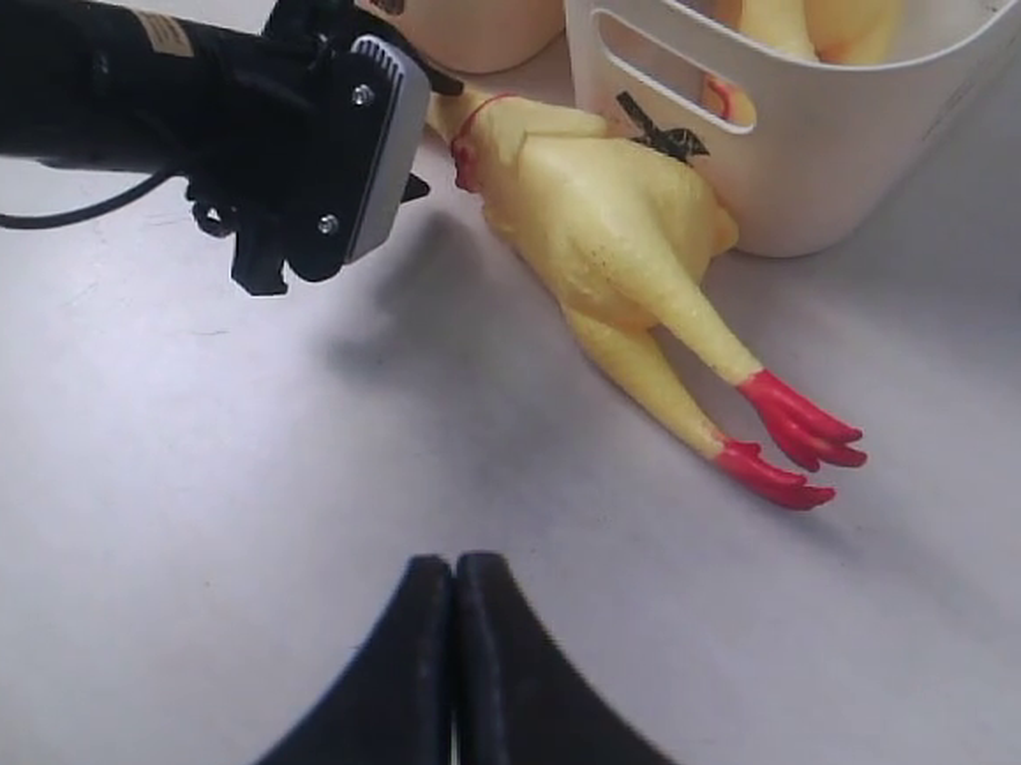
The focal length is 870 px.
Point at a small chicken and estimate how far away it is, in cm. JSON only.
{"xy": [619, 228], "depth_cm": 34.6}
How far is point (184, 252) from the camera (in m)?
0.482
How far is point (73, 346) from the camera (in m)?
0.469
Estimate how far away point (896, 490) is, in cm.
37.3
